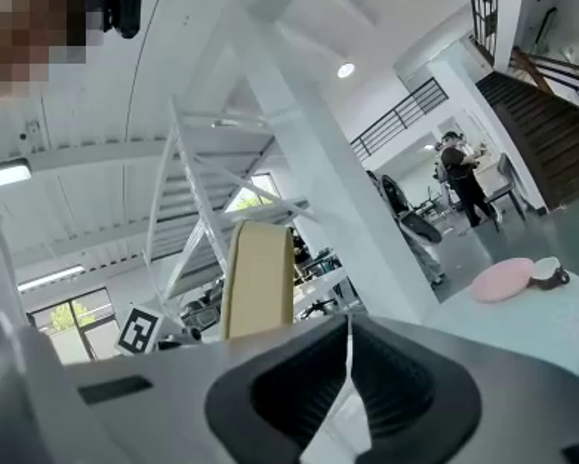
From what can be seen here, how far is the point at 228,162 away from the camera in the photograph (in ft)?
4.334

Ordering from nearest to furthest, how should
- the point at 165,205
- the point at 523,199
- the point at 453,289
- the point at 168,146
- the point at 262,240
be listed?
1. the point at 262,240
2. the point at 168,146
3. the point at 165,205
4. the point at 453,289
5. the point at 523,199

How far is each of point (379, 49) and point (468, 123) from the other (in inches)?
157.69

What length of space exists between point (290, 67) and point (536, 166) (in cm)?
247.4

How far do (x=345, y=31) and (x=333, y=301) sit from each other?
22.225 feet

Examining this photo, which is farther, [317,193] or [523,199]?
[523,199]

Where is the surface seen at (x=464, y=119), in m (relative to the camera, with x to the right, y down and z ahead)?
(3.187, -2.089, 2.997)

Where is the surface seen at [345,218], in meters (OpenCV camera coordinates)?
(0.225, -0.052, 0.884)

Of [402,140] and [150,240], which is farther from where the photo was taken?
[402,140]

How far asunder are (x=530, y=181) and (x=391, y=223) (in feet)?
6.712

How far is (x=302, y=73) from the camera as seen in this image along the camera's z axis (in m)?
1.037

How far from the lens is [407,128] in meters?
5.188

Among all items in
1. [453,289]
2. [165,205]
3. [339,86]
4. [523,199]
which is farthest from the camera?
[339,86]

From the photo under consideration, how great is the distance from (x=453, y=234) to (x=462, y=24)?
6.082 metres

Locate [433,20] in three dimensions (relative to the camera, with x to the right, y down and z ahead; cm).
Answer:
(356.2, -577.4, 360.3)

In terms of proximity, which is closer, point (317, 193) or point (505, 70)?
point (317, 193)

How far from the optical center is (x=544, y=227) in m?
1.245

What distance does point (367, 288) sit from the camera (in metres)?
0.904

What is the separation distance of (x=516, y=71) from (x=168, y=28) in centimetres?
595.0

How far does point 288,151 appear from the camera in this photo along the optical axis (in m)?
1.019

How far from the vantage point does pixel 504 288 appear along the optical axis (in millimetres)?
556

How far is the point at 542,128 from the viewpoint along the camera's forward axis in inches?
63.91

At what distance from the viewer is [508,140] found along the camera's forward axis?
1.449 m
